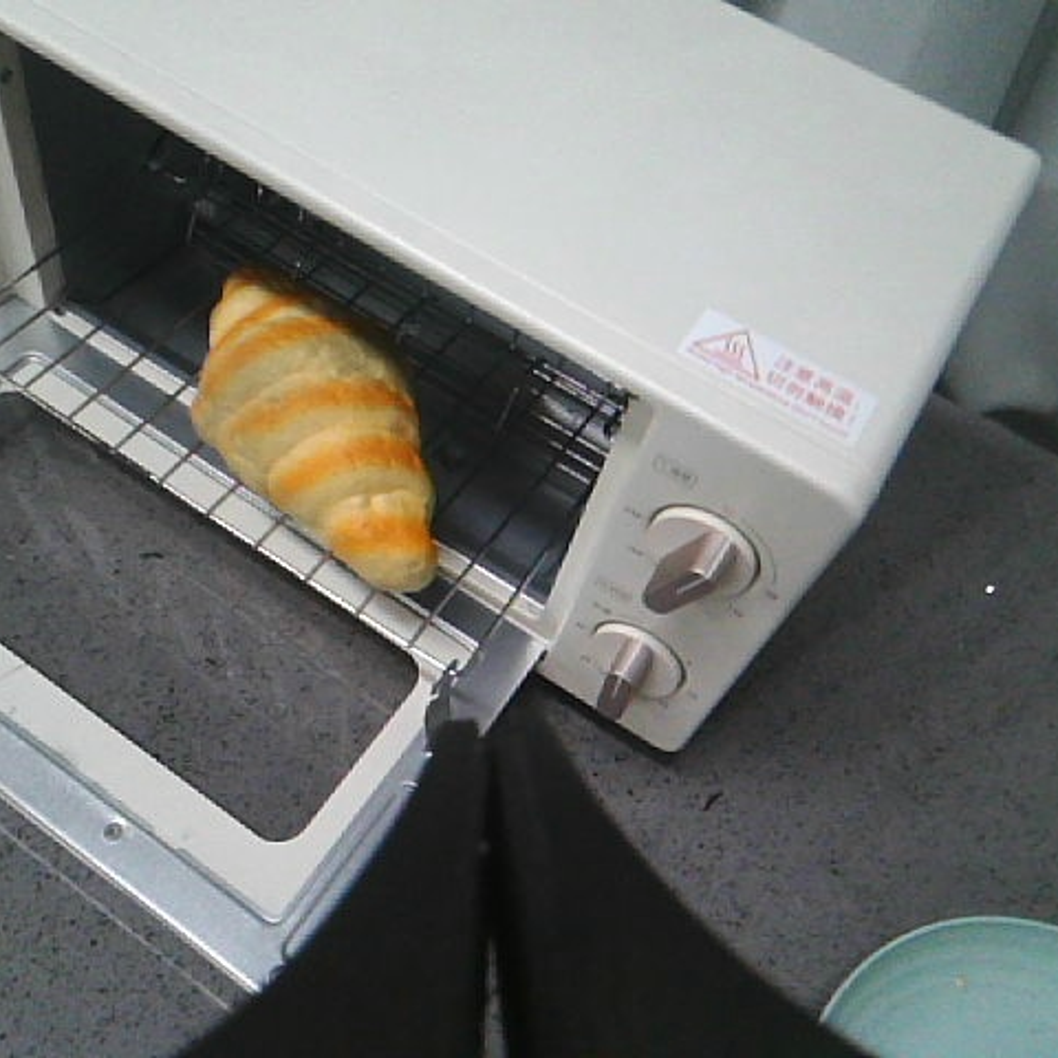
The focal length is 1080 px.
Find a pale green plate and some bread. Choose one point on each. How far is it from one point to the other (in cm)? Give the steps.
Pale green plate: pixel (964, 986), depth ≈ 41.5 cm
Bread: pixel (303, 406), depth ≈ 38.2 cm
Difference in the image plane ≈ 32.9 cm
Depth difference = 41.5 - 38.2 = 3.3 cm
Total distance = √(difference in the image plane² + depth difference²) = √(32.9² + 3.3²) = 33.1 cm
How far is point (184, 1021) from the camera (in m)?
0.368
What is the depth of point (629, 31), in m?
0.403
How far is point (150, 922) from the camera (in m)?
0.383
